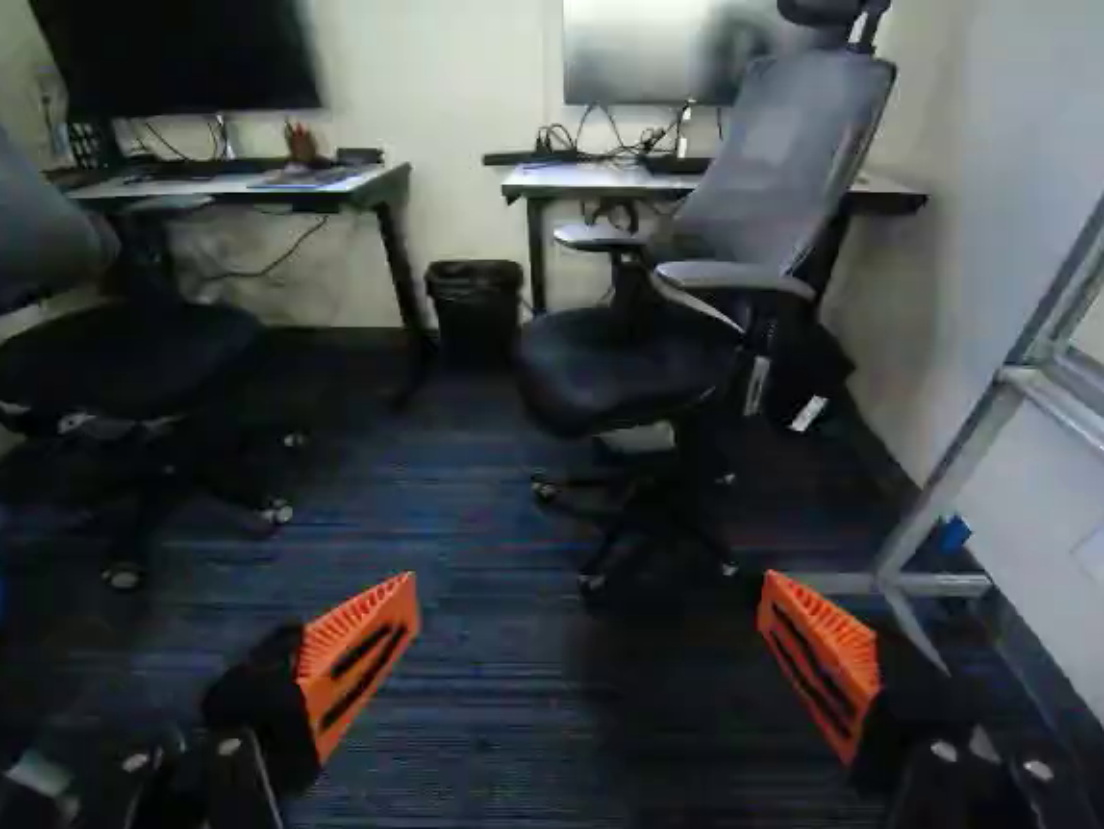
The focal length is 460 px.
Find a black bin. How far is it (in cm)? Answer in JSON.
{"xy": [474, 293], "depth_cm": 181.6}
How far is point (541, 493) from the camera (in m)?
1.405
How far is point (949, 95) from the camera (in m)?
1.194
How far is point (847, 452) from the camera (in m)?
1.604
